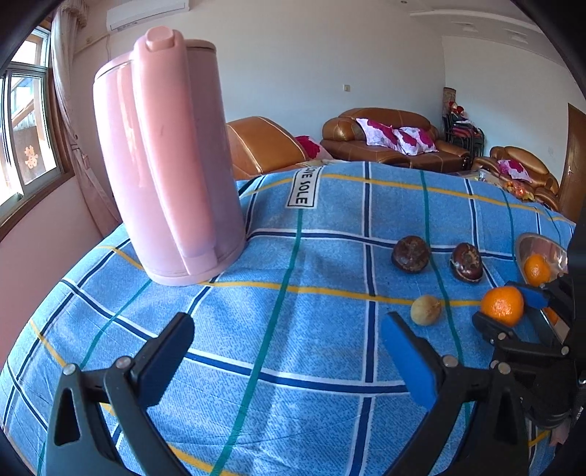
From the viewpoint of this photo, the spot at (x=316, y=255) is 9 inches away.
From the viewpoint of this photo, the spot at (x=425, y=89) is 97 inches away.
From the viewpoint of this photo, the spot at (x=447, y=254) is 8 inches away.
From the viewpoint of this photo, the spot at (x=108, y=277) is 8 inches away.
